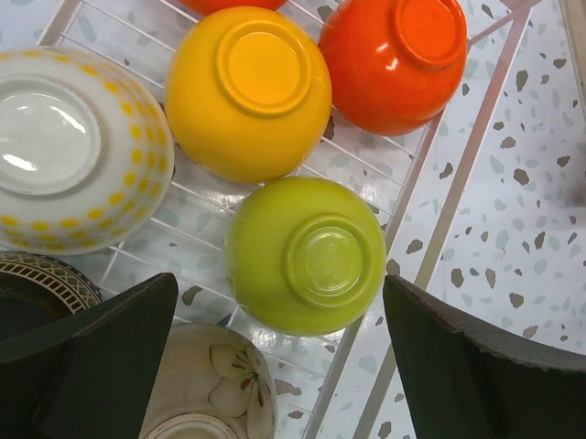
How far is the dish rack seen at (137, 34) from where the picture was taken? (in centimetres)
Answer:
Around 26.9 cm.
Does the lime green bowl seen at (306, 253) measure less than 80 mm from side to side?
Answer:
No.
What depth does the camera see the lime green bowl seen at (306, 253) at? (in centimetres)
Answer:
Around 19.4 cm.
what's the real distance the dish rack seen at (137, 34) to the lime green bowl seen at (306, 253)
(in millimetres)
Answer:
Around 218 mm.
